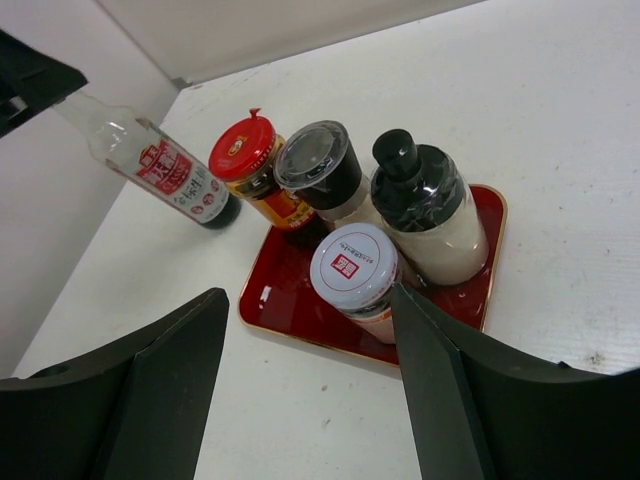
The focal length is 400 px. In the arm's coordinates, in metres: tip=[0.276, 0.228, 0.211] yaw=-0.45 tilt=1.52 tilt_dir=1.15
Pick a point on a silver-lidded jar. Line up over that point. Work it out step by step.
Silver-lidded jar: pixel (353, 265)
Spot straight below the gripper: (443, 405)
Error right in the image ≈ -0.019 m
Error up in the image ≈ 0.071 m
Image right, in the arm's axes = (cos(yaw), sin(yaw)) = (cos(-0.45), sin(-0.45)) = (0.900, -0.435)
Image up, in the arm's axes = (-sin(yaw), cos(yaw)) = (0.435, 0.900)
Move = error right × image right + error up × image up = -0.019 × (0.900, -0.435) + 0.071 × (0.435, 0.900) = (0.014, 0.072) m
New position = tip + move = (0.276, 0.228) + (0.014, 0.072) = (0.290, 0.300) m
Distance to move = √(0.014² + 0.072²) = 0.073 m
Lined up before moving (within 0.02 m)? 0.073 ≥ 0.02, so no
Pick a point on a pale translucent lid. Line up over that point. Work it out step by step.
Pale translucent lid: pixel (315, 160)
Spot straight below the gripper: (443, 405)
Error right in the image ≈ -0.023 m
Error up in the image ≈ 0.135 m
Image right, in the arm's axes = (cos(yaw), sin(yaw)) = (cos(-0.45), sin(-0.45)) = (0.900, -0.435)
Image up, in the arm's axes = (-sin(yaw), cos(yaw)) = (0.435, 0.900)
Move = error right × image right + error up × image up = -0.023 × (0.900, -0.435) + 0.135 × (0.435, 0.900) = (0.038, 0.132) m
New position = tip + move = (0.276, 0.228) + (0.038, 0.132) = (0.314, 0.360) m
Distance to move = √(0.038² + 0.132²) = 0.137 m
Lined up before moving (within 0.02 m)? 0.137 ≥ 0.02, so no
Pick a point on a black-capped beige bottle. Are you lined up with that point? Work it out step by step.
Black-capped beige bottle: pixel (425, 205)
Spot straight below the gripper: (443, 405)
Error right in the image ≈ 0.037 m, after correcting for the viewing angle (in raw pixels, the point is left of the landing spot)
Error up in the image ≈ 0.088 m
Image right, in the arm's axes = (cos(yaw), sin(yaw)) = (cos(-0.45), sin(-0.45)) = (0.900, -0.435)
Image up, in the arm's axes = (-sin(yaw), cos(yaw)) = (0.435, 0.900)
Move = error right × image right + error up × image up = 0.037 × (0.900, -0.435) + 0.088 × (0.435, 0.900) = (0.072, 0.063) m
New position = tip + move = (0.276, 0.228) + (0.072, 0.063) = (0.348, 0.291) m
Distance to move = √(0.072² + 0.063²) = 0.096 m
Lined up (within 0.02 m)? 0.096 ≥ 0.02, so no
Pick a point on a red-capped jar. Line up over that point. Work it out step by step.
Red-capped jar: pixel (245, 151)
Spot straight below the gripper: (443, 405)
Error right in the image ≈ -0.085 m
Error up in the image ≈ 0.176 m
Image right, in the arm's axes = (cos(yaw), sin(yaw)) = (cos(-0.45), sin(-0.45)) = (0.900, -0.435)
Image up, in the arm's axes = (-sin(yaw), cos(yaw)) = (0.435, 0.900)
Move = error right × image right + error up × image up = -0.085 × (0.900, -0.435) + 0.176 × (0.435, 0.900) = (0.000, 0.195) m
New position = tip + move = (0.276, 0.228) + (0.000, 0.195) = (0.276, 0.423) m
Distance to move = √(0.000² + 0.195²) = 0.195 m
Lined up before moving (within 0.02 m)? 0.195 ≥ 0.02, so no
